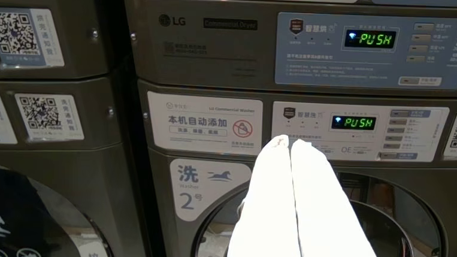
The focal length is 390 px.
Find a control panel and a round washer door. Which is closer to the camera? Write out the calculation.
Control panel: at (359, 123), depth ≈ 63.6 cm
Round washer door: at (396, 241), depth ≈ 81.2 cm
Comparison: 63.6 < 81.2
Answer: control panel
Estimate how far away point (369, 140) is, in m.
0.654
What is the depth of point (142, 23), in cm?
57.2
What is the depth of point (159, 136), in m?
0.685
